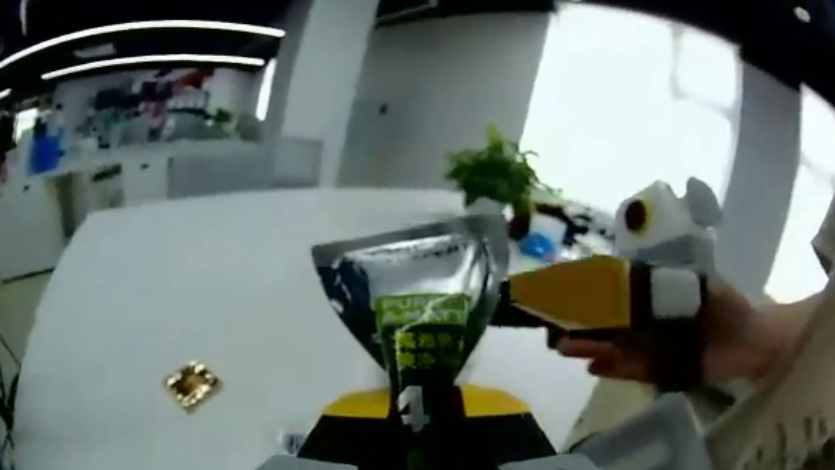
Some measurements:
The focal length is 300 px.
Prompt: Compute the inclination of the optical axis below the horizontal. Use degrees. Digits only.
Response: 19

